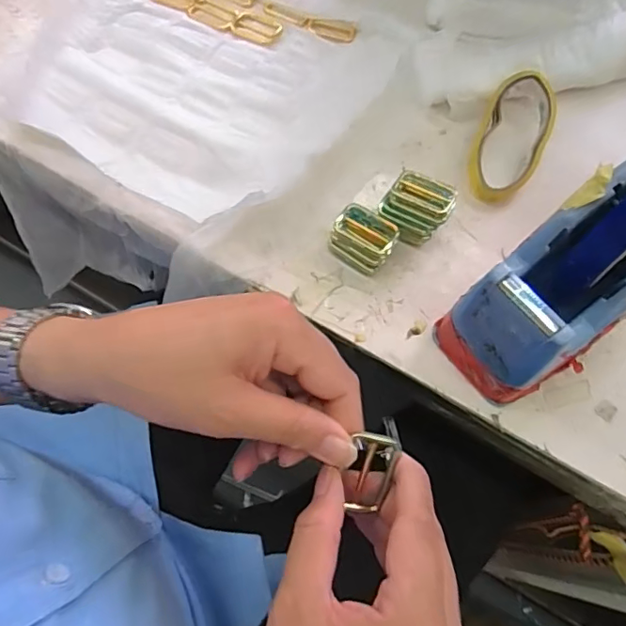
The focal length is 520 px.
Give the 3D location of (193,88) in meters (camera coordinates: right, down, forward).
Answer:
(-0.103, -0.192, 0.447)

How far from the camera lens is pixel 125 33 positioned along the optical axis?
0.469 m

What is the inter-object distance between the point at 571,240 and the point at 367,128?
0.620ft

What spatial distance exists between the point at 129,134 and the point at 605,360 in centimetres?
39.9

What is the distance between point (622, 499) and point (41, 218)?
54.4 centimetres

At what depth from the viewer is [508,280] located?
28.7 centimetres

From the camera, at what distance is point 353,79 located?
1.449 feet

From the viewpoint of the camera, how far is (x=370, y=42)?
0.461m

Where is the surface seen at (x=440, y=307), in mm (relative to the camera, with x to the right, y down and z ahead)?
(92, -4, 378)

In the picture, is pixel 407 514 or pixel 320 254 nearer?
pixel 407 514

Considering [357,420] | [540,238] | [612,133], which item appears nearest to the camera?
[357,420]

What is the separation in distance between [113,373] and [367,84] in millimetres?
325

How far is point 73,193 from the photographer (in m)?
0.426

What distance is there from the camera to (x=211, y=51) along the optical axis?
468mm

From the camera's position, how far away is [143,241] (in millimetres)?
425

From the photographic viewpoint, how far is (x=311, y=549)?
0.784 ft

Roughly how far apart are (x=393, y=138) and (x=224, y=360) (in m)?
0.276

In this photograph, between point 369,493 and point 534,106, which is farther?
point 534,106

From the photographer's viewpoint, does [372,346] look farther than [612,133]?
No

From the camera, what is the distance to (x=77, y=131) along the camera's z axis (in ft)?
1.396

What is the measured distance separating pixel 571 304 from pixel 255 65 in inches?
12.95

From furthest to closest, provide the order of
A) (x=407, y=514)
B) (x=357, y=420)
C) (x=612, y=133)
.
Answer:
1. (x=612, y=133)
2. (x=357, y=420)
3. (x=407, y=514)

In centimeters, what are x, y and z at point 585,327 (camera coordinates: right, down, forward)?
(16.7, 0.9, 32.1)
